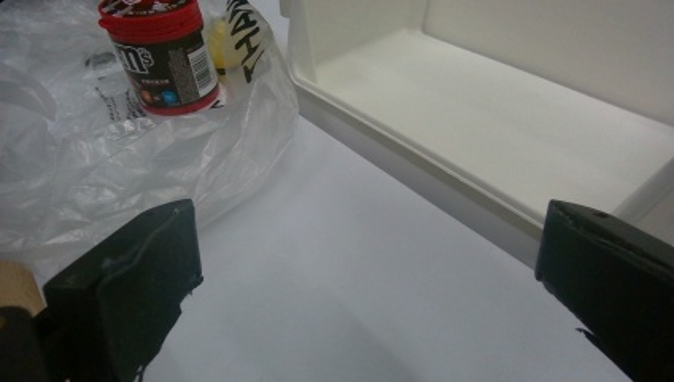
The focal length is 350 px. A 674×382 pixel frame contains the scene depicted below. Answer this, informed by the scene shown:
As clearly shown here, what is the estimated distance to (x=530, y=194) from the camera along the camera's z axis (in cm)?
21.0

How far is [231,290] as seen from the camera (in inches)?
6.73

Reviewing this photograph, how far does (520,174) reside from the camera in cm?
22.4

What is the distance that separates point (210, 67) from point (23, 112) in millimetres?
122

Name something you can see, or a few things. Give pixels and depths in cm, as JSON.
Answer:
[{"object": "tray", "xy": [509, 120], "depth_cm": 27.0}, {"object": "jar", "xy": [159, 56], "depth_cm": 23.6}]

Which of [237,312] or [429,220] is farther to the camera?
[429,220]

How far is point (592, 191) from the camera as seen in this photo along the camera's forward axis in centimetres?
21.1

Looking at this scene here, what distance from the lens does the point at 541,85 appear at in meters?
0.308

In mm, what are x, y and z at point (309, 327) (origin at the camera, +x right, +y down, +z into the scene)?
(-13, 63, 160)

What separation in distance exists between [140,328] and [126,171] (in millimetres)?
142

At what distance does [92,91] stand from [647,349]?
35.2 cm

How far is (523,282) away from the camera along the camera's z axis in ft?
0.581

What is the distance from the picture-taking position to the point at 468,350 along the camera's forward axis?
154 millimetres

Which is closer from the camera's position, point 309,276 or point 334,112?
point 309,276

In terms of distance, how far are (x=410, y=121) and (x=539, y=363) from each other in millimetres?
176

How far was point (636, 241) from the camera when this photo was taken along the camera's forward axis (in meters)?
0.067

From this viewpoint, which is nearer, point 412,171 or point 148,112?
point 412,171

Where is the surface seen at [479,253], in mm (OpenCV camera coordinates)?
(78, 35, 189)
